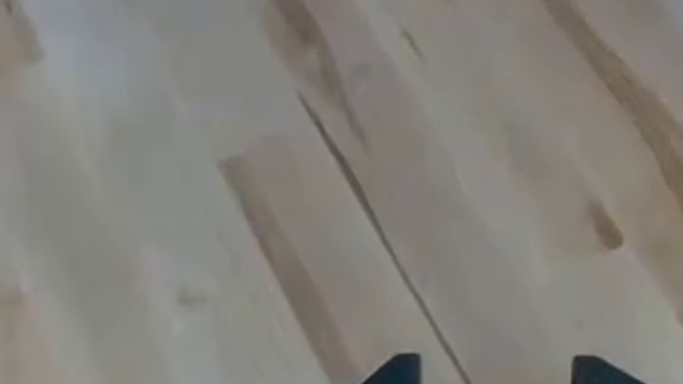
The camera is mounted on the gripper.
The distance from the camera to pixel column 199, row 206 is 0.30m.
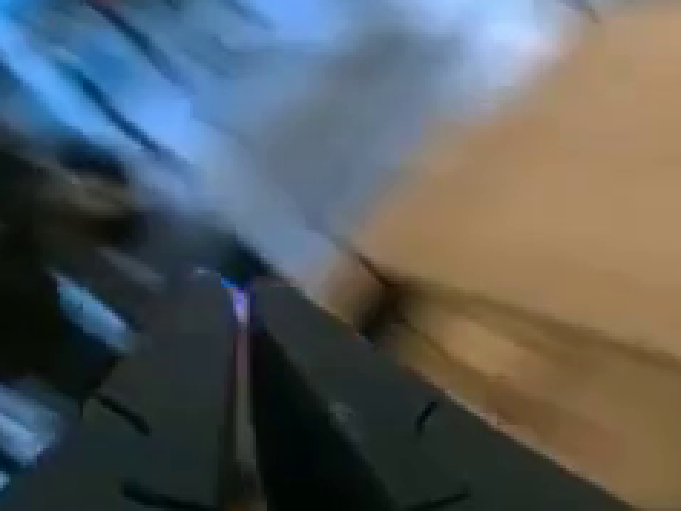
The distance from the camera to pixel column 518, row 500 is 0.07m.
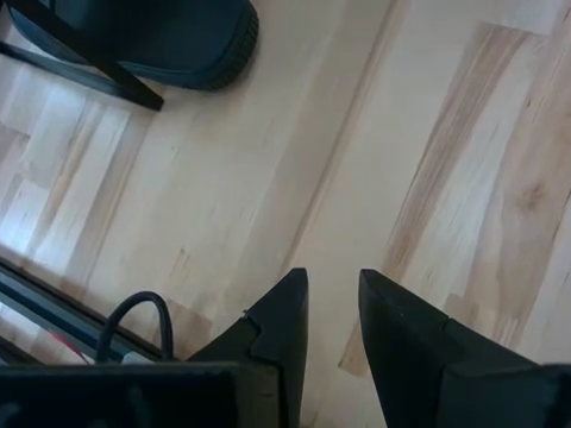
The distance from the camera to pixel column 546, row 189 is 0.21m.
